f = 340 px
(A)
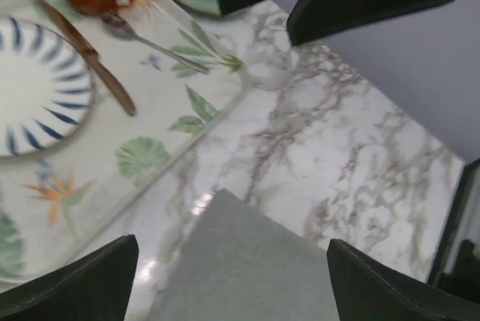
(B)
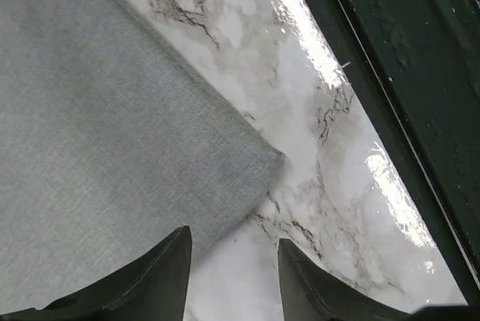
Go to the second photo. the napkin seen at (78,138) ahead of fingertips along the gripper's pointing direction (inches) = 4.2
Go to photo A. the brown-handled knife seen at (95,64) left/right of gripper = left
